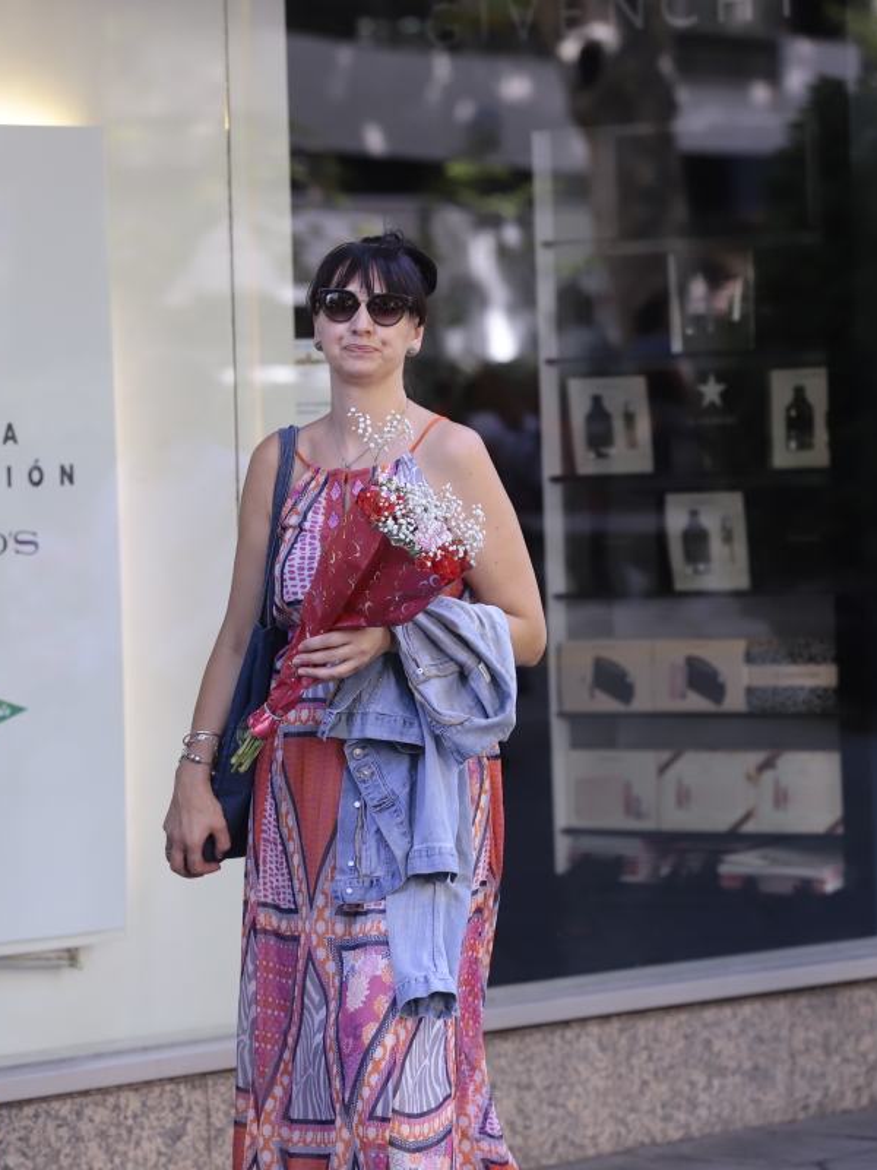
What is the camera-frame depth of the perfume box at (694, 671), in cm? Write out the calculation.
Edge pixels: (653, 676), (747, 676)
Actual size across the line of sight ~ 29.5 cm
Size in pixels = 747 - 653 = 94 px
Focal length ~ 4780 px
Distance from the camera = focal length * actual size / size in pixels = 4780 * 29.5 / 94 = 1500.1 cm
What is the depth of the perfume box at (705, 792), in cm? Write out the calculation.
Edge pixels: (658, 792), (757, 792)
Actual size across the line of sight ~ 30.8 cm
Size in pixels = 757 - 658 = 99 px
Distance from the camera = focal length * actual size / size in pixels = 4780 * 30.8 / 99 = 1487.1 cm
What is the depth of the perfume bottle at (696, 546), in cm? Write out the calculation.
Edge pixels: (693, 508), (698, 575)
Actual size across the line of sight ~ 21.0 cm
Size in pixels = sqrt((698 - 693)**2 + (575 - 508)**2) = 67 px
Distance from the camera = focal length * actual size / size in pixels = 4780 * 21.0 / 67 = 1498.2 cm
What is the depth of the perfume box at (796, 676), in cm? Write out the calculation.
Edge pixels: (746, 676), (837, 676)
Actual size across the line of sight ~ 28.3 cm
Size in pixels = 837 - 746 = 91 px
Distance from the camera = focal length * actual size / size in pixels = 4780 * 28.3 / 91 = 1486.5 cm
